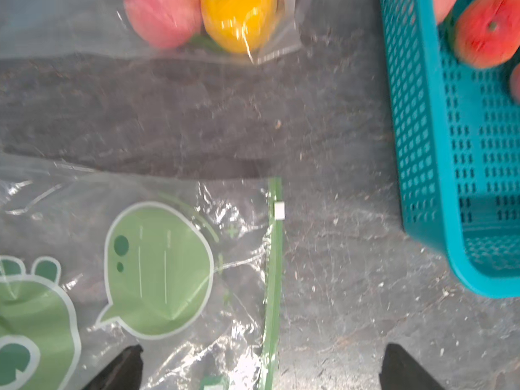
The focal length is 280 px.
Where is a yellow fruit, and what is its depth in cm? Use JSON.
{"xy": [238, 9], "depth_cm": 23.7}
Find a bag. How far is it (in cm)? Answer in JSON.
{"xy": [28, 265], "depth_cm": 25.4}
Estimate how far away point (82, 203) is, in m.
0.26
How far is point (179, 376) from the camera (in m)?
0.26
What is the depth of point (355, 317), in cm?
28.2
